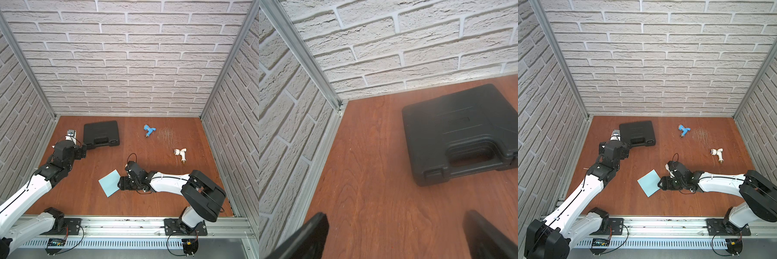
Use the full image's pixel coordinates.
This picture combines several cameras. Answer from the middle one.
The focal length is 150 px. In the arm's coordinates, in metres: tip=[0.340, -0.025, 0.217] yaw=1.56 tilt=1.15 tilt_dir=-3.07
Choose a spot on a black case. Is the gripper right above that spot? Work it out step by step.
Black case: at (468, 134)
Going straight down, the gripper lands at: (421, 241)
Gap right in the image ≈ 0.115 m
Gap up in the image ≈ 0.156 m
Image right, in the arm's axes = (cos(yaw), sin(yaw)) = (cos(1.56), sin(1.56)) = (0.011, 1.000)
Image up, in the arm's axes = (-sin(yaw), cos(yaw)) = (-1.000, 0.011)
Move = gap right · image right + gap up · image up = 0.115 · (0.011, 1.000) + 0.156 · (-1.000, 0.011) = (-0.155, 0.117) m
New position = tip + move = (0.340, -0.025) + (-0.155, 0.117) = (0.185, 0.092) m
Distance to move = √((-0.155)² + 0.117²) = 0.194 m
Lined up (within 0.02 m)? 0.194 ≥ 0.02, so no
